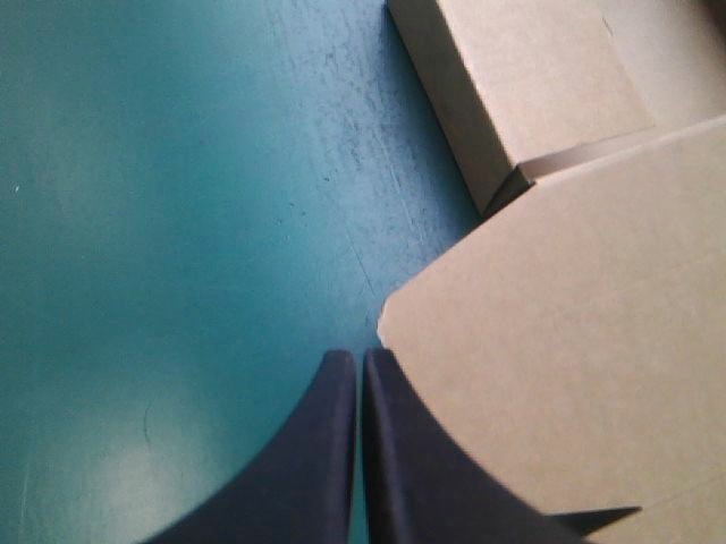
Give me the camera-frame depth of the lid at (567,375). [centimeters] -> I'd estimate 28 centimeters.
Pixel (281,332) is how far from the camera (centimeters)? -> About 36 centimeters.
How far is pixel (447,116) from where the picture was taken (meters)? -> Approximately 0.37 meters.
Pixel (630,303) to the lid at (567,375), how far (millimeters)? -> My estimate is 48 millimeters.
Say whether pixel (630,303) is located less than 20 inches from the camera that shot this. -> yes
